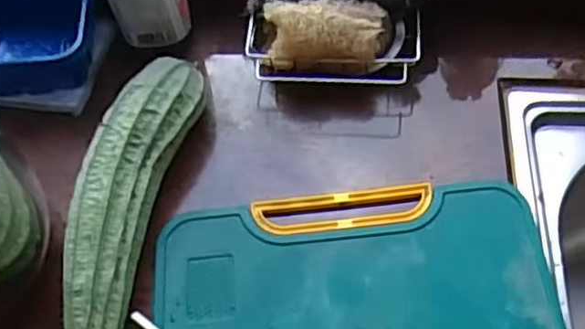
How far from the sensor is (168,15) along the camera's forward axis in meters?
0.602

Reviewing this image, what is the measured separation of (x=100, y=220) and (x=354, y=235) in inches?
7.46

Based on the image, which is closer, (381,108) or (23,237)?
(23,237)

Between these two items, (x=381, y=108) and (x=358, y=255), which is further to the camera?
(x=381, y=108)

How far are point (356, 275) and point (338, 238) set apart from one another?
0.118 feet

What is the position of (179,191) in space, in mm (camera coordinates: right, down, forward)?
(-94, 23, 565)

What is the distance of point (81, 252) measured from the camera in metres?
0.485

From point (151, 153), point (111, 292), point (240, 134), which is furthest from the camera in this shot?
point (240, 134)

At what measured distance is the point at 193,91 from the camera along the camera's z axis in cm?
56.8

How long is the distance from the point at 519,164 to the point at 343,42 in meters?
0.182

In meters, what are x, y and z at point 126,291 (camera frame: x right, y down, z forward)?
(-0.119, 0.091, 0.486)

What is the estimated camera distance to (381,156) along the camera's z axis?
568 millimetres

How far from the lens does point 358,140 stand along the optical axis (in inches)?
22.78

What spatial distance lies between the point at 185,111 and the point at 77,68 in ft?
0.491

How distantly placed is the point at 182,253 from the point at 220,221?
0.125 ft

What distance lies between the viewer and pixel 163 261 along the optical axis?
52.1 centimetres

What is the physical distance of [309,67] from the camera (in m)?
0.592

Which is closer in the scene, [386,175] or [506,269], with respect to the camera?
[506,269]

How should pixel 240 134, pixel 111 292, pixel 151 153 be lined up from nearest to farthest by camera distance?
pixel 111 292, pixel 151 153, pixel 240 134

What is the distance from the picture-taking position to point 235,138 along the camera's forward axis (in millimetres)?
595

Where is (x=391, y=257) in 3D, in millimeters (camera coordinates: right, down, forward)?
(76, 70, 502)

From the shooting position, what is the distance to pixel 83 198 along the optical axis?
0.504 metres

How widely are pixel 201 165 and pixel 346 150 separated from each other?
5.01 inches
